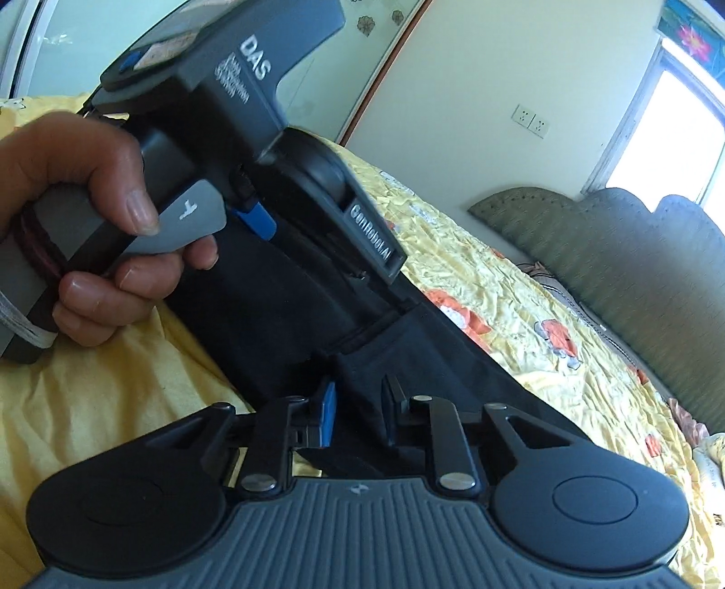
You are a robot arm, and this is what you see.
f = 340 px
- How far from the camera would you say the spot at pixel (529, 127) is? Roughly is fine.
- Approx. 4 feet
